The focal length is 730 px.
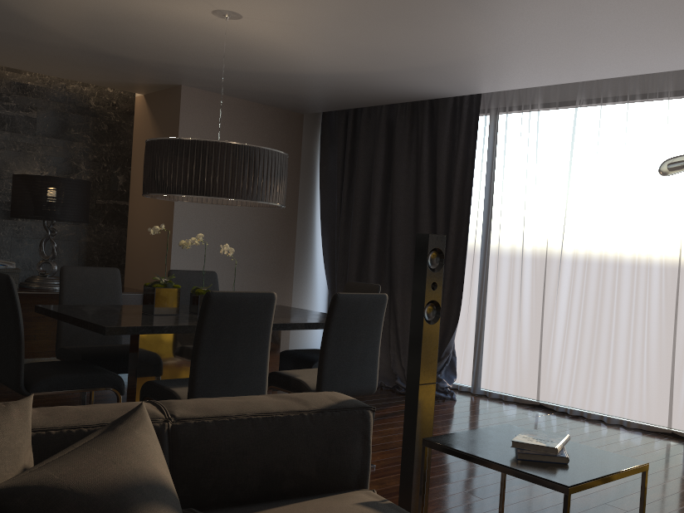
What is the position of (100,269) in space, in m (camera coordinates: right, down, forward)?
(-1.55, 0.08, 4.94)

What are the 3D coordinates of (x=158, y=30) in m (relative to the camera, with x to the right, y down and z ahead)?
(-1.16, -1.44, 4.84)

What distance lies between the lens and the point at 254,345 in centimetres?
350

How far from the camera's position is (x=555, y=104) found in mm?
5777

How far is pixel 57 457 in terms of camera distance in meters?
1.91

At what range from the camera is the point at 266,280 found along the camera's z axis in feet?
23.6

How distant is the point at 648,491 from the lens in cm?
374

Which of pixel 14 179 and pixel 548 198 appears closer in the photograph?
pixel 548 198

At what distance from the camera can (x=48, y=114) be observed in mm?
6798

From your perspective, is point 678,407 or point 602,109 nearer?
point 678,407

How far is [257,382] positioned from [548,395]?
3.02m

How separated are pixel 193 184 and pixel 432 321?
5.70ft

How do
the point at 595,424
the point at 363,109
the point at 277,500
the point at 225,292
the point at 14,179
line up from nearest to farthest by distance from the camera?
the point at 277,500 < the point at 225,292 < the point at 595,424 < the point at 14,179 < the point at 363,109

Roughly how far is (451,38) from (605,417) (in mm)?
3014

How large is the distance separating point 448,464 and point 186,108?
395 centimetres

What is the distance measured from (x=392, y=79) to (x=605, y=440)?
3.06 meters

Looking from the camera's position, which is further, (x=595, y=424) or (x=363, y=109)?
(x=363, y=109)

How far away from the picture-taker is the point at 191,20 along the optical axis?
4.55 m

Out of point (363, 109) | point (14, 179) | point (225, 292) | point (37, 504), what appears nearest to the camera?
point (37, 504)

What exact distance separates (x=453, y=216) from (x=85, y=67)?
10.6ft

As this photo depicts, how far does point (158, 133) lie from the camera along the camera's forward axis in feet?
22.4

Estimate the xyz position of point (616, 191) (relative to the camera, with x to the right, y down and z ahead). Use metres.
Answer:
(2.08, -0.50, 5.37)

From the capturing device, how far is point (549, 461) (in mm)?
2225
